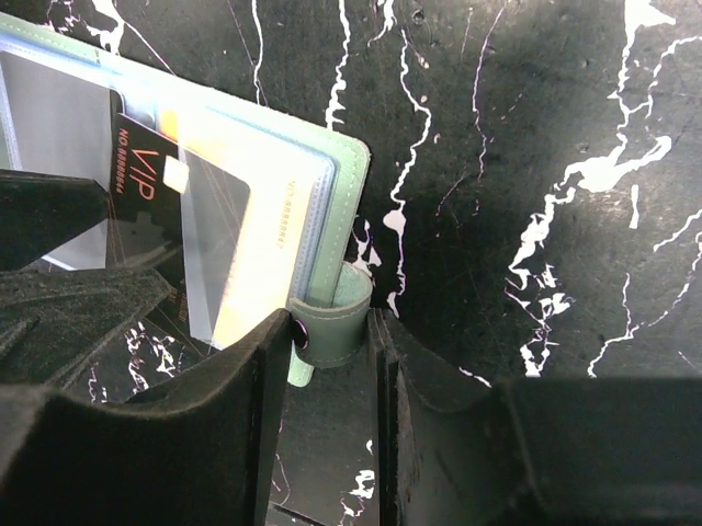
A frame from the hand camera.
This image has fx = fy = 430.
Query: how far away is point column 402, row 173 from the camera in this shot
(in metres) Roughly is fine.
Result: 0.13 metres
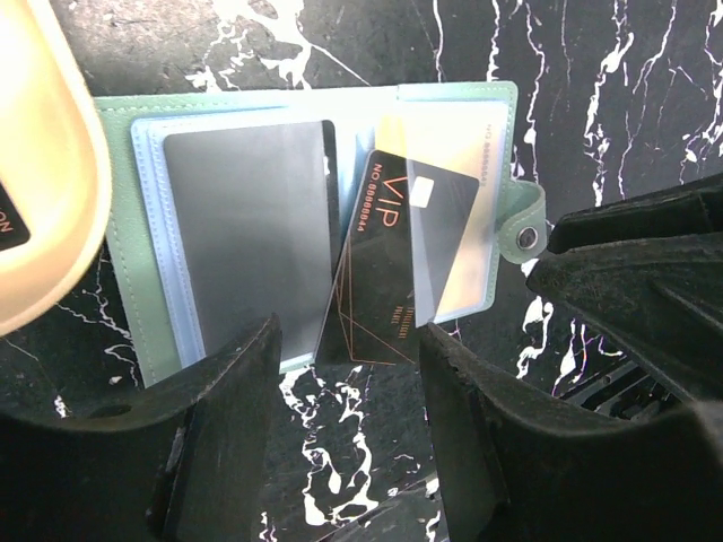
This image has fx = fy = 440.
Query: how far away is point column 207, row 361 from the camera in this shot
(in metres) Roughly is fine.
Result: 0.10 metres
